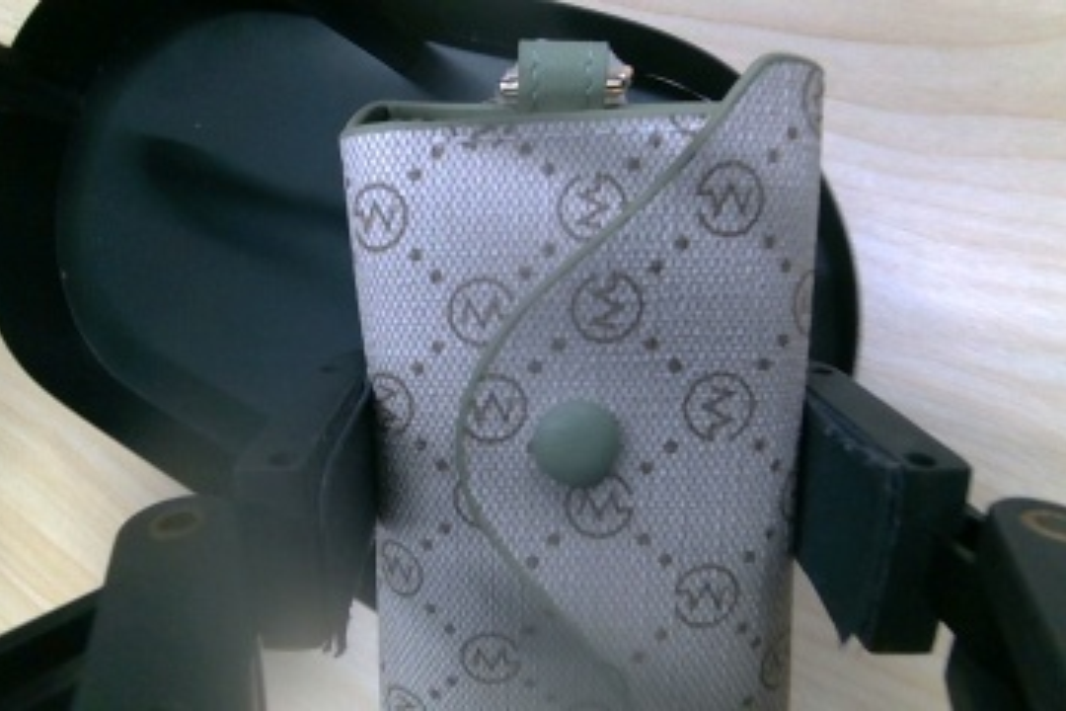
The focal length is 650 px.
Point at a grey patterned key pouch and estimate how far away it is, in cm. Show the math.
Position in the image: (584, 229)
Edges: (371, 376), (803, 376)
Apparent size = 803 - 371 = 432 px
True size ≈ 5.3 cm
Distance = focal length * true size / apparent size = 650 * 5.3 / 432 = 8.0 cm
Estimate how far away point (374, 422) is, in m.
0.085
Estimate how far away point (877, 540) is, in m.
0.069
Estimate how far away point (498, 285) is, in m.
0.076
